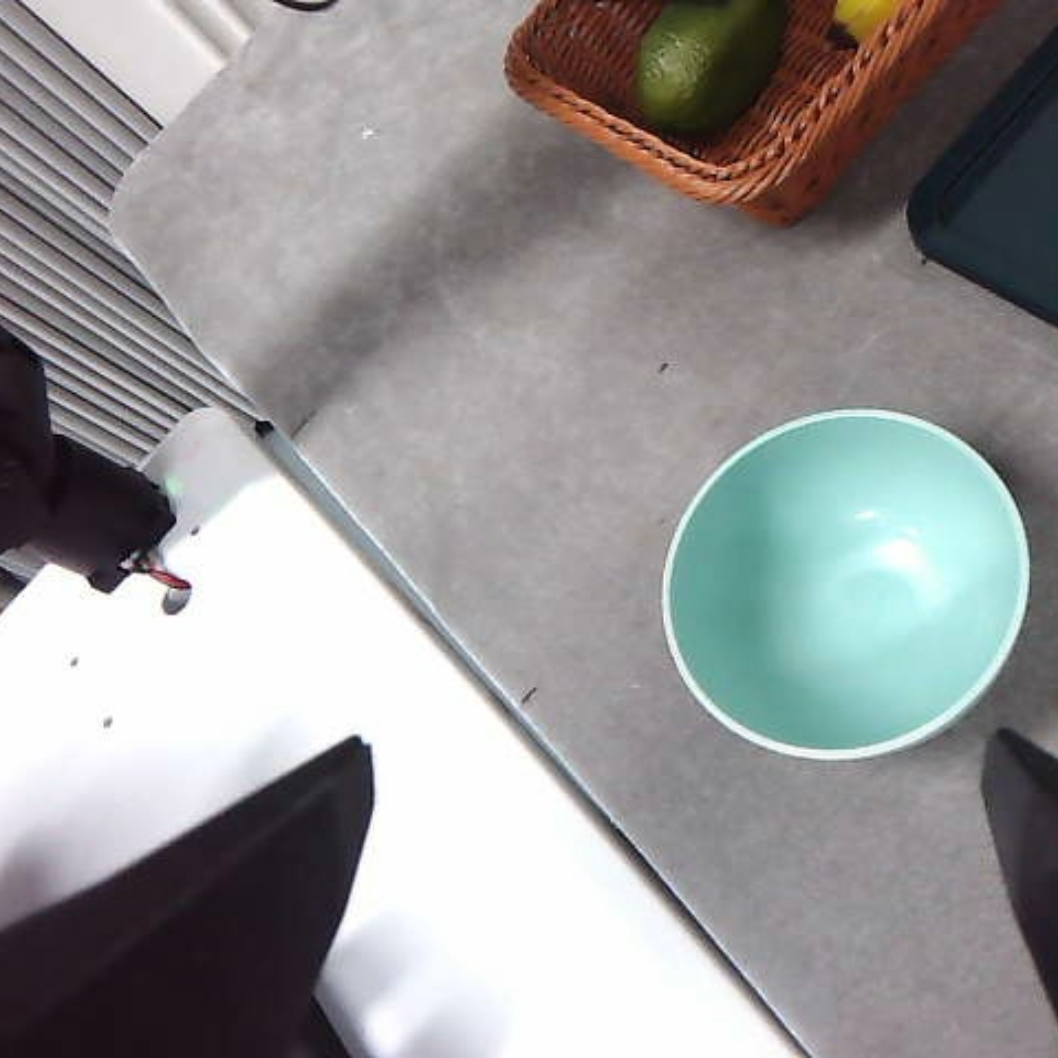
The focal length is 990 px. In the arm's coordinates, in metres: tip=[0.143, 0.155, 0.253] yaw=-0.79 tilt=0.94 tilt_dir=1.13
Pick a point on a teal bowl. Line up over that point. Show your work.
Teal bowl: at (847, 580)
Where the gripper would land: (990, 945)
Offset right in the picture ≈ -0.032 m
Offset up in the picture ≈ 0.124 m
Picture right, in the arm's axes = (cos(yaw), sin(yaw)) = (cos(-0.79), sin(-0.79)) = (0.704, -0.710)
Picture up, in the arm's axes = (-sin(yaw), cos(yaw)) = (0.710, 0.704)
Move = offset right * picture right + offset up * picture up = -0.032 * (0.704, -0.710) + 0.124 * (0.710, 0.704) = (0.066, 0.110) m
Target = tip + move = (0.143, 0.155) + (0.066, 0.110) = (0.209, 0.265) m
Length of the move = sqrt(0.066^2 + 0.110^2) = 0.128 m
Lined up before moving (within 0.02 m)? 0.128 >= 0.02, so no
